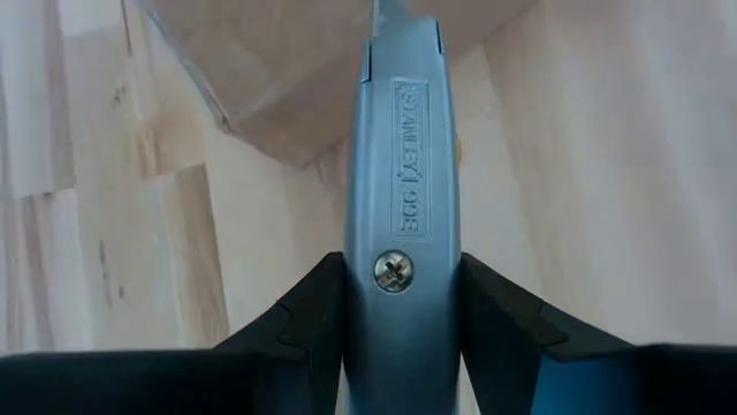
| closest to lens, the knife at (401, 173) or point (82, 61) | The knife at (401, 173) |
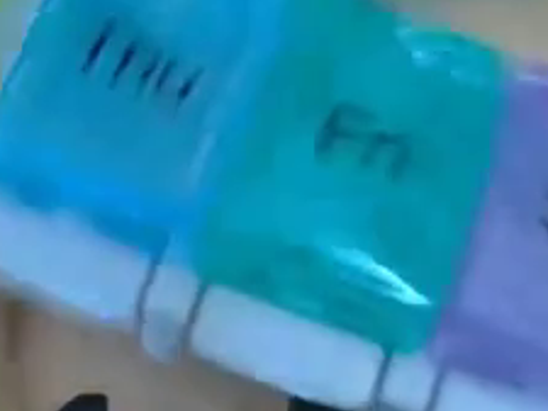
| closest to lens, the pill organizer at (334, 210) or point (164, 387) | The pill organizer at (334, 210) |
